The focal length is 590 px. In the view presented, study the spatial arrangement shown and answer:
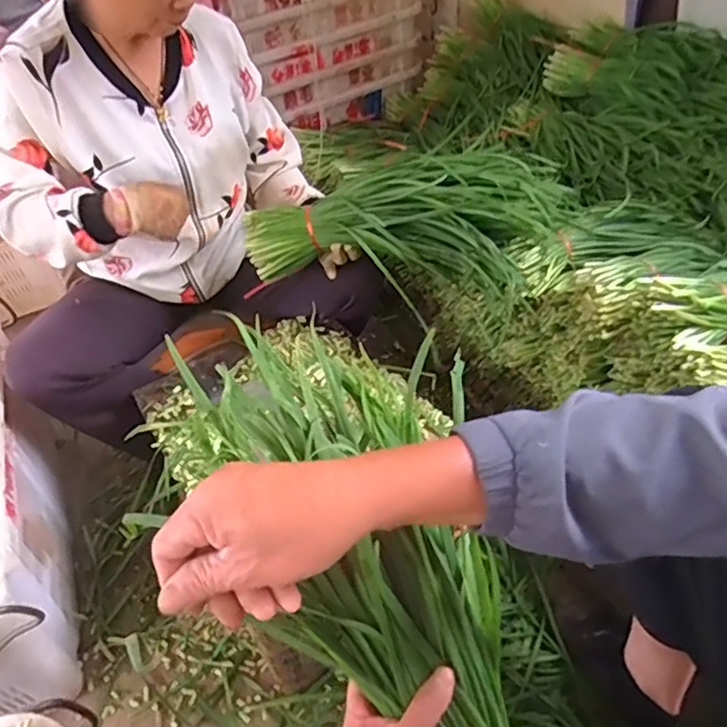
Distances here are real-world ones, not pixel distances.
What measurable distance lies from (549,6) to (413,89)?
41.3 cm

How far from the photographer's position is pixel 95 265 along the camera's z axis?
3.505 feet

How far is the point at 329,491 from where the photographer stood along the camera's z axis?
1.067ft

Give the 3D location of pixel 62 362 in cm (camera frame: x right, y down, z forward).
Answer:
(-46.8, -0.2, 92.2)

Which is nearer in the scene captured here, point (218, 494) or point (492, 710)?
point (218, 494)

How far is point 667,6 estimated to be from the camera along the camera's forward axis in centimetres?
129.5

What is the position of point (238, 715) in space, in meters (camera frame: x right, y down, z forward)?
(-0.183, 0.517, 0.870)

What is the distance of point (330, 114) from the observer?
161.5 cm

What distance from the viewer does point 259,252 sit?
98.5 centimetres

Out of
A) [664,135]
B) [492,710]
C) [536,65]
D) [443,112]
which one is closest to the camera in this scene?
[492,710]

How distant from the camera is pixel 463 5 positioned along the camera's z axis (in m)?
1.609

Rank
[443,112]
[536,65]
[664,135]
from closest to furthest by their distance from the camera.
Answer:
[664,135] < [536,65] < [443,112]

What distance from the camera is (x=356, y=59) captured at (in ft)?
5.140

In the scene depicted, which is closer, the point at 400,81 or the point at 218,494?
the point at 218,494

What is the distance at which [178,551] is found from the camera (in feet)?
1.093

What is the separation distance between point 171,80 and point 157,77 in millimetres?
29

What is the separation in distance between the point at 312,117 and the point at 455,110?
37.9 cm

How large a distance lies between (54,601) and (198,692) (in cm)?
25.3

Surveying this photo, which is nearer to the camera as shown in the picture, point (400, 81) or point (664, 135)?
point (664, 135)

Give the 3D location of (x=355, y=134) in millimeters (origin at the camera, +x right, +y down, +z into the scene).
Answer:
(-20, -588, 1522)

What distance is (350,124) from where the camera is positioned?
5.502 ft

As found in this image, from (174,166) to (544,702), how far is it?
973 millimetres

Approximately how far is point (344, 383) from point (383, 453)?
18.3cm
